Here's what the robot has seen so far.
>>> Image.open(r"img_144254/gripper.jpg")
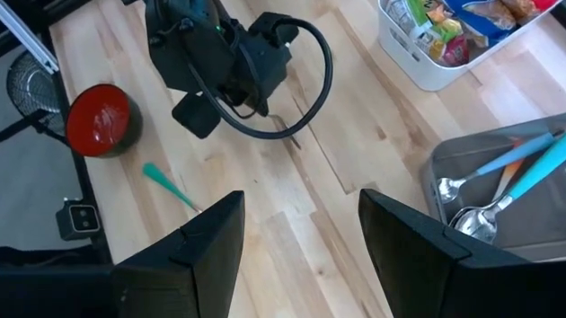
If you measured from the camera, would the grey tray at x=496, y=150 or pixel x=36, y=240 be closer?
grey tray at x=496, y=150
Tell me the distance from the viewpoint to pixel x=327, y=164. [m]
0.414
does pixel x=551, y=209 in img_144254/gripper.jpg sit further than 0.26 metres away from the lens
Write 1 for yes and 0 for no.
1
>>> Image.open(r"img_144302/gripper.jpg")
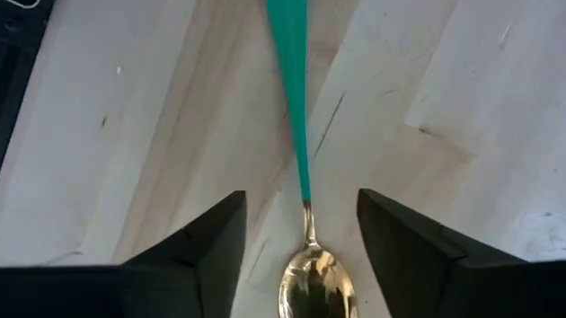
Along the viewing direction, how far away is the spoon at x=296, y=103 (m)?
0.149
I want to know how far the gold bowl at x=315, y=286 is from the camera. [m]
0.151
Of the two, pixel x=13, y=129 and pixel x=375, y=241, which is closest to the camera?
pixel x=375, y=241
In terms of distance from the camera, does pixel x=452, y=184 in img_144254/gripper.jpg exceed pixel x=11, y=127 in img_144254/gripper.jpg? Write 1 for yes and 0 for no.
0
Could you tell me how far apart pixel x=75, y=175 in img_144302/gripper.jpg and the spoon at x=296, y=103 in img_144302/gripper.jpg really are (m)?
0.122
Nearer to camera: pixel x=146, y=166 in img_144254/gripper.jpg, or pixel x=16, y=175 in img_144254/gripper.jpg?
pixel x=146, y=166 in img_144254/gripper.jpg
